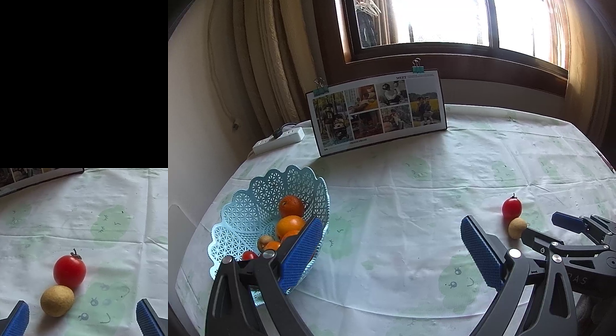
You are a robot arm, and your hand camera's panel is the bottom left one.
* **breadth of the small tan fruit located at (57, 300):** 1 inch
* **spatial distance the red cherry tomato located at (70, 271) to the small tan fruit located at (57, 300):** 1 inch
